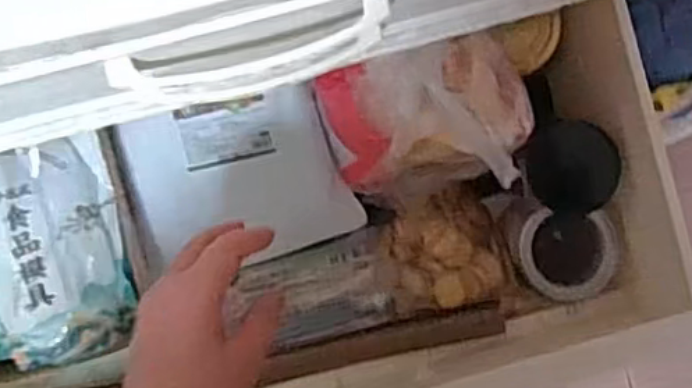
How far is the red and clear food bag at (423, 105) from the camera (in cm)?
61.5
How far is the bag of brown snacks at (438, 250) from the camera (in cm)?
68.6
